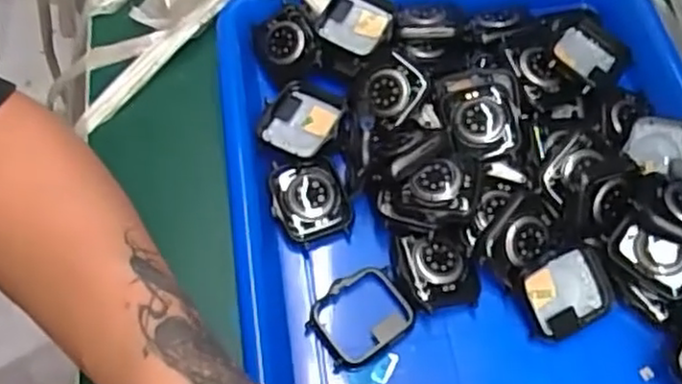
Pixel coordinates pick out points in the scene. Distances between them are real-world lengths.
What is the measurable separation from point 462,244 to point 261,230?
4.04 inches

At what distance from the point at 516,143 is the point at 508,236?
0.162ft

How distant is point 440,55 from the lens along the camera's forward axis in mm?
392

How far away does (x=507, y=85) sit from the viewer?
0.367m

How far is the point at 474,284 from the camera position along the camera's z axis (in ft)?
1.099

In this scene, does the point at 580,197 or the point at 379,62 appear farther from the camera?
the point at 379,62

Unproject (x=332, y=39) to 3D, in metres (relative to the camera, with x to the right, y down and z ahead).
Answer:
(-0.005, -0.085, 0.387)

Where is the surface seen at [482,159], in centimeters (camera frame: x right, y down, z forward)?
(7.1, -1.6, 35.4)

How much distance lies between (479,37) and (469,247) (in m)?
0.127

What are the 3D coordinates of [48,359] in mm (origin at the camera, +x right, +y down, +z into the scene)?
(-370, 211, 887)

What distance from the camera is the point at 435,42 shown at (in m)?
0.390

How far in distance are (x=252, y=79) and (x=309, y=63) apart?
0.119 ft

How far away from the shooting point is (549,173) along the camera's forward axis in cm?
34.9

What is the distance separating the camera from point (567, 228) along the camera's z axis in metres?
0.346

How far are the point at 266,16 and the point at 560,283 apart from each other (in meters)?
0.219

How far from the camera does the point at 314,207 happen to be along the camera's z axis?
0.353 meters

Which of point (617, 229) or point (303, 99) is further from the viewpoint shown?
point (303, 99)

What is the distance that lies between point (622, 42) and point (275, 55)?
19.6 cm

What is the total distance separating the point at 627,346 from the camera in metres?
0.334

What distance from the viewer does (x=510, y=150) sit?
0.354 meters
